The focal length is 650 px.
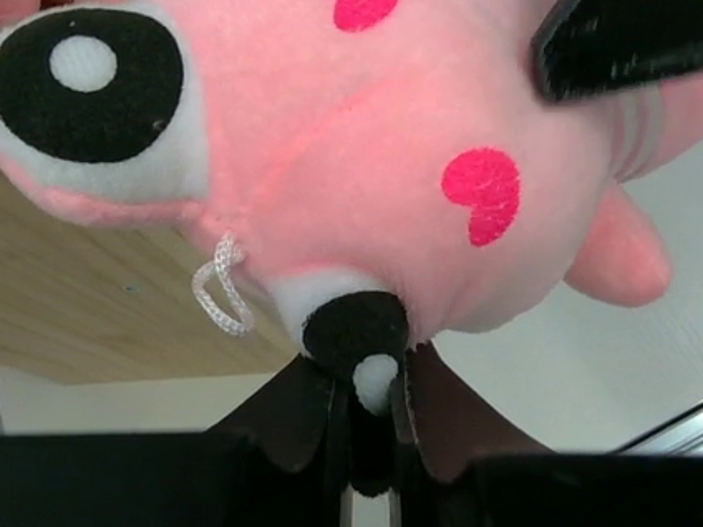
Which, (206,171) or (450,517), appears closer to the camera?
(450,517)

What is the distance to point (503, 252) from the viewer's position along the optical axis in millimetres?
110

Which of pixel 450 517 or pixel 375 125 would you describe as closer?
pixel 450 517

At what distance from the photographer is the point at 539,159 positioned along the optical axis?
0.10m

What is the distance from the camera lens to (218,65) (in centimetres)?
10.0

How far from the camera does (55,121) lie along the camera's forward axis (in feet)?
0.32

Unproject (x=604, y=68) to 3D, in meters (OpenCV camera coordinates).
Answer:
(0.039, -0.030, 0.097)

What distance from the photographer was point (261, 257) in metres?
0.11

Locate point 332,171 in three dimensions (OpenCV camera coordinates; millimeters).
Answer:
(-3, -14, 100)

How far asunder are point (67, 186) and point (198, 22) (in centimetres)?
3.3

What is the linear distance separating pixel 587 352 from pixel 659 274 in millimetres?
339

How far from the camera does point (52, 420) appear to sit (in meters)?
0.53

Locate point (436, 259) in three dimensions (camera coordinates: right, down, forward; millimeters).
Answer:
(14, -1, 106)

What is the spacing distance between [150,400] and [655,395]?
1.246 ft

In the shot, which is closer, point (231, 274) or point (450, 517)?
point (450, 517)

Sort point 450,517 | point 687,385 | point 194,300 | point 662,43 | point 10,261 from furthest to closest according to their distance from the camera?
1. point 687,385
2. point 194,300
3. point 10,261
4. point 662,43
5. point 450,517

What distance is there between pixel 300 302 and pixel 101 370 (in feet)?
1.39

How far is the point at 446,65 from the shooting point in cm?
9.9

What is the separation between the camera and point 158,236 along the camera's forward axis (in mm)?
265

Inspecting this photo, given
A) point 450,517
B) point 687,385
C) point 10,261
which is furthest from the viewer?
point 687,385

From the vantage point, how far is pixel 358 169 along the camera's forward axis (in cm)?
10.0

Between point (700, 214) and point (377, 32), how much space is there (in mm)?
477
